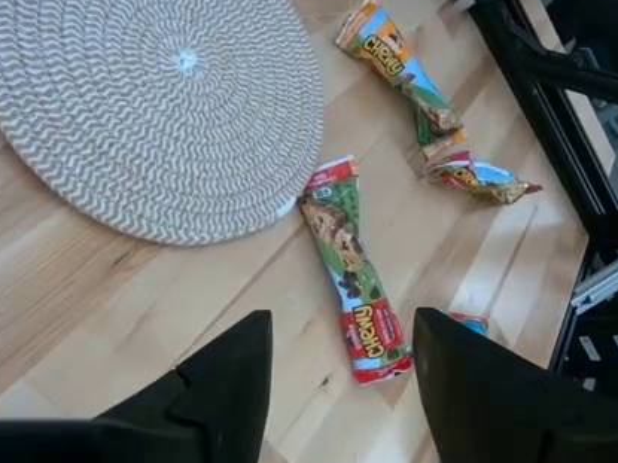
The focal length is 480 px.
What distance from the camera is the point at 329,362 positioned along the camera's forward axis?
290 millimetres

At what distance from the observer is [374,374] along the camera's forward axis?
0.295m

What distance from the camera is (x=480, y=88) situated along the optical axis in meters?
0.478

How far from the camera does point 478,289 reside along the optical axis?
40.6cm

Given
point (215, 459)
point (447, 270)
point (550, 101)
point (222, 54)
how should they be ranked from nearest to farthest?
point (215, 459) → point (222, 54) → point (447, 270) → point (550, 101)

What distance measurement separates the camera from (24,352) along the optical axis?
0.191 metres

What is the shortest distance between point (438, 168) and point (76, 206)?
26.5 centimetres

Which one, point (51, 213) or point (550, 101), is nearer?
point (51, 213)

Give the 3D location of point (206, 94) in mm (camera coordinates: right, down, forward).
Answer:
(-56, -74, 265)

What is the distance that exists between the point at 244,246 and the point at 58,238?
95 millimetres

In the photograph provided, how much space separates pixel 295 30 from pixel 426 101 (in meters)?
0.115

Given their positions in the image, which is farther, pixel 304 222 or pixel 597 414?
pixel 304 222

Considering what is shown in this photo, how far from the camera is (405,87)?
36.7 cm

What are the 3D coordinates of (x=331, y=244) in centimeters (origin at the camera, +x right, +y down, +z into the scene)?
(1.3, 0.8, 29.0)

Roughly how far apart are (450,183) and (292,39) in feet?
0.584

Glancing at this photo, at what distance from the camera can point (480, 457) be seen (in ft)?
0.243

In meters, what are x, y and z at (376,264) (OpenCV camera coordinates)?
(0.046, 0.023, 0.332)

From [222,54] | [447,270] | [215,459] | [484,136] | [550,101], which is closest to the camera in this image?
[215,459]

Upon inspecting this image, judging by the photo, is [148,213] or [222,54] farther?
[222,54]

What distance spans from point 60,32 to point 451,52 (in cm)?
35.2

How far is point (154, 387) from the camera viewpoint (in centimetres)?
6.8

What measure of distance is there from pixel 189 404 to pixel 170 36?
240 millimetres

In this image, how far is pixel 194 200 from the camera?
24.7 cm
